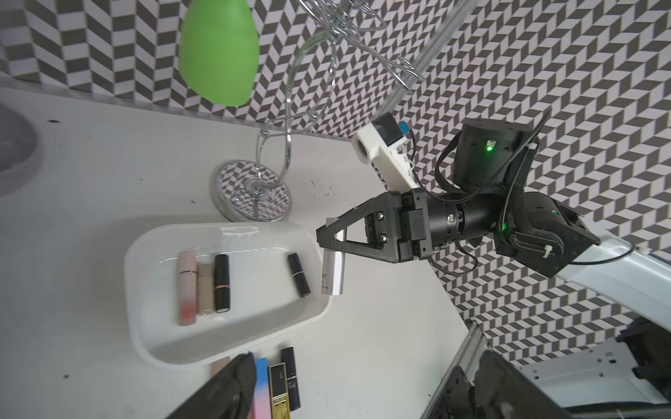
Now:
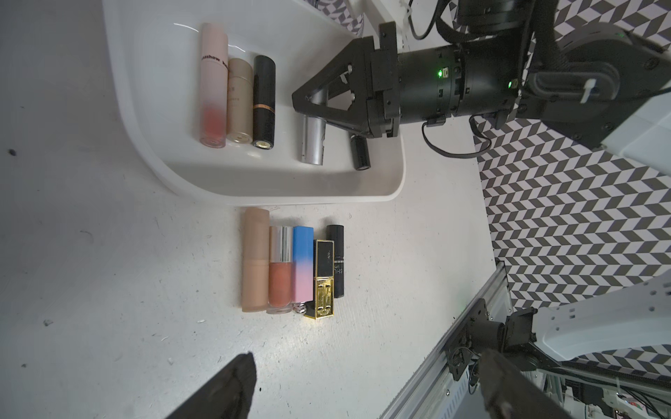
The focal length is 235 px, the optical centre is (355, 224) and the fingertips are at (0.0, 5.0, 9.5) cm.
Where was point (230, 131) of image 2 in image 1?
[199, 311]
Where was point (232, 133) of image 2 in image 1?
[200, 312]
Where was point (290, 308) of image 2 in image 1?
out of view
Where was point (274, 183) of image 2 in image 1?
[234, 334]
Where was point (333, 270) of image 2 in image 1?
[287, 387]
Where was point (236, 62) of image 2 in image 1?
[201, 267]
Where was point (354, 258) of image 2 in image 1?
[308, 369]
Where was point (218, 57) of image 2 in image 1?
[190, 269]
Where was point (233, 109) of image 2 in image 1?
[200, 296]
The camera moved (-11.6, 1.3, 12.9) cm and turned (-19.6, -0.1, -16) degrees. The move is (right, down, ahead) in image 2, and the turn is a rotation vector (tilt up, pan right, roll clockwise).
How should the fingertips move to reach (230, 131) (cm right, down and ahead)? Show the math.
In image 1: (199, 311)
Lens distortion: small, but non-square pixels can throw off triangulation
Estimated depth ~ 21.1 cm
Right of the camera ~ -11.3 cm
Down from the camera ~ -7.9 cm
From the fingertips = (right, down, depth) - fingertips = (-11.3, -7.9, 21.1) - (0.0, 5.0, 9.5) = (-11.3, -12.9, 11.6) cm
Between the fingers? no
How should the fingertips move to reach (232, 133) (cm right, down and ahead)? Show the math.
In image 1: (200, 312)
Lens distortion: small, but non-square pixels can throw off triangulation
Estimated depth ~ 21.2 cm
Right of the camera ~ -11.2 cm
Down from the camera ~ -7.7 cm
From the fingertips = (right, down, depth) - fingertips = (-11.2, -7.7, 21.2) - (0.0, 5.0, 9.5) = (-11.2, -12.7, 11.7) cm
Between the fingers? no
